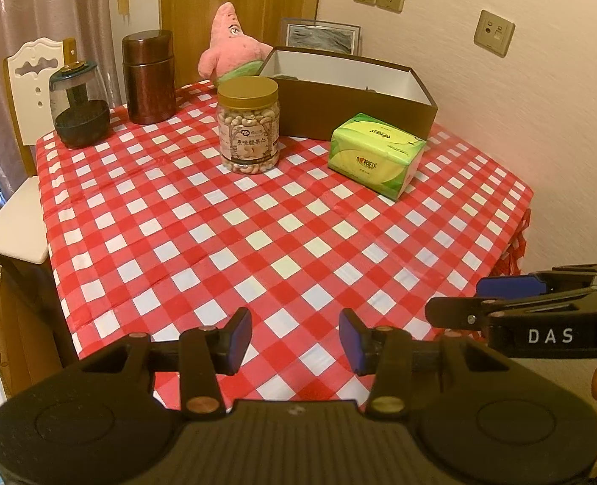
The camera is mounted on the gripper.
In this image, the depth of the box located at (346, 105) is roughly 52.7 cm.
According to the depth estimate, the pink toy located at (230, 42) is 62.4 cm from the camera.
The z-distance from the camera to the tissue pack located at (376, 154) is 45.3 cm.
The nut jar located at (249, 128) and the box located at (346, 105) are 19.7 cm apart.
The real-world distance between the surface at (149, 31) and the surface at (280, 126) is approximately 36.9 cm.
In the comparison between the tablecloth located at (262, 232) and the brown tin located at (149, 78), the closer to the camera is the tablecloth.
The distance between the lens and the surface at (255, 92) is 42.2 cm.
